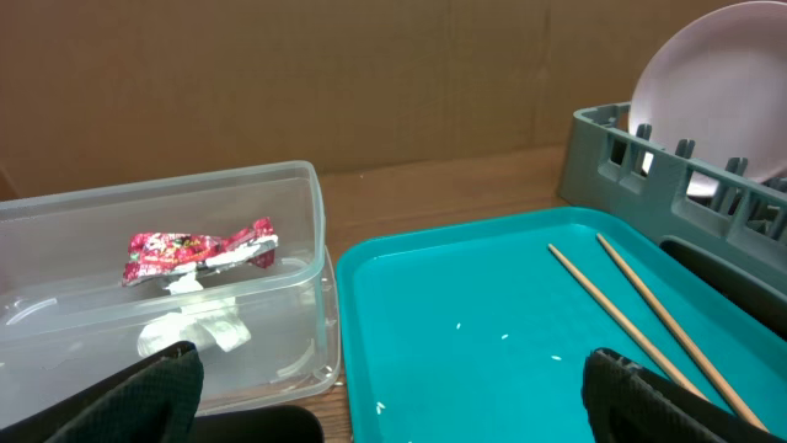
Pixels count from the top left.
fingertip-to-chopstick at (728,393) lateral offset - 215 mm right
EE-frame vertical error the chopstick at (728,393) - 139 mm down
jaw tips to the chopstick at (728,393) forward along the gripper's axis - 110 mm
